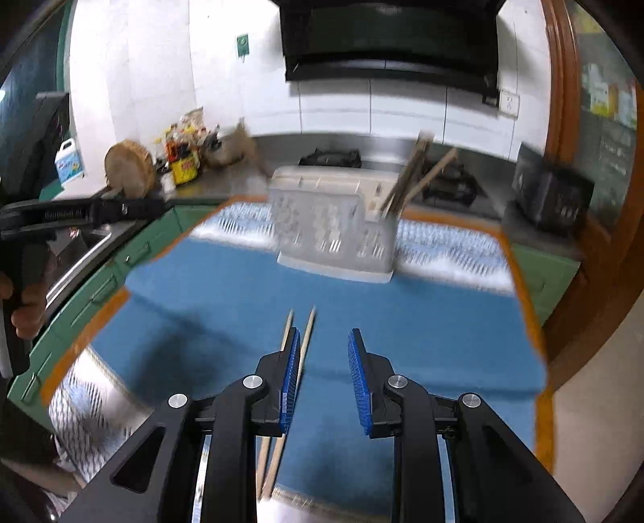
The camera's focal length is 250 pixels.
point column 211, row 352 depth estimate: 29.1 cm
point column 193, row 161 camera range: 92.7 cm
sensor-to-point column 139, row 182 distance: 80.1 cm
camera-to-point column 177, row 348 distance: 29.5 cm
